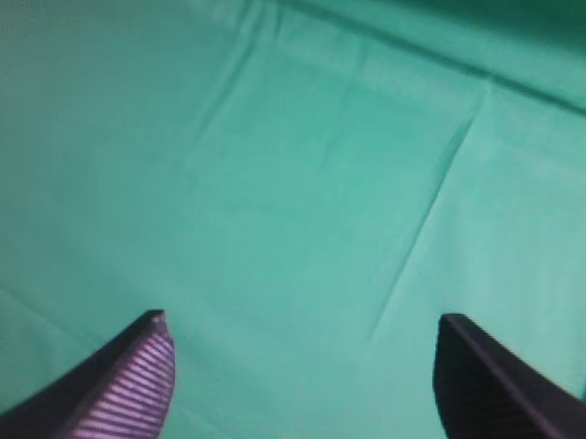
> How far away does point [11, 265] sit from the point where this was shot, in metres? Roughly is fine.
~0.47 metres.
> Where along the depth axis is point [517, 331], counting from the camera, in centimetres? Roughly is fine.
~39 centimetres.
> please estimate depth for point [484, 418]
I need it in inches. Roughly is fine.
~4 inches.
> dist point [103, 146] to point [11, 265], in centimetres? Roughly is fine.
~14 centimetres.
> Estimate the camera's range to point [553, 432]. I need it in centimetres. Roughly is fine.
~7 centimetres.
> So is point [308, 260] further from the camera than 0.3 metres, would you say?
Yes.
